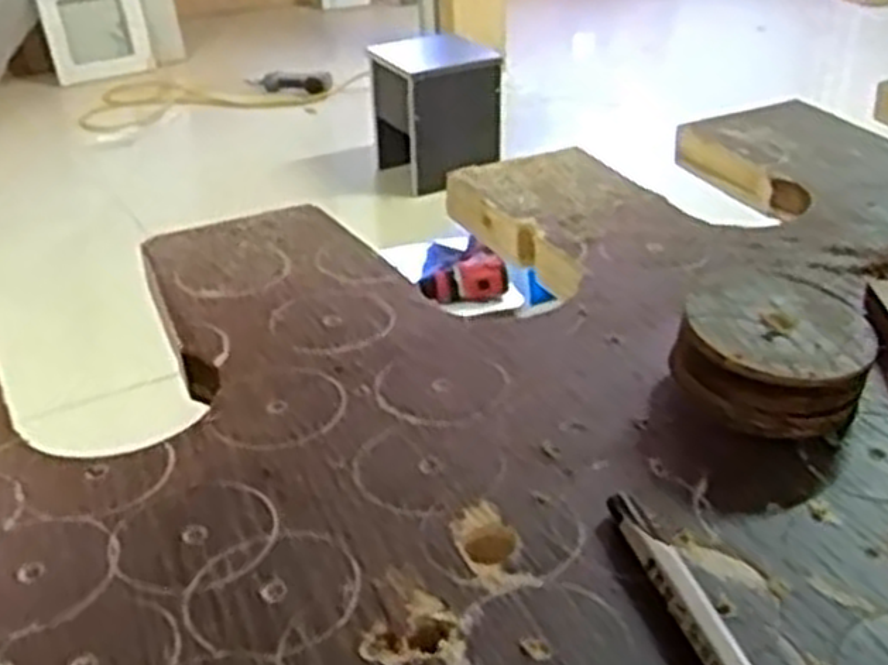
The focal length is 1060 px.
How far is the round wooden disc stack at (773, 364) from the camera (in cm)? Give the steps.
Opposite edges: (679, 326), (864, 386)
Actual size ≈ 4.8 cm
Size in the image = √((864 - 679)² + (386 - 326)²) = 194 px
Distance from the camera = focal length × actual size / size in the image = 1060 × 4.8 / 194 = 26.2 cm
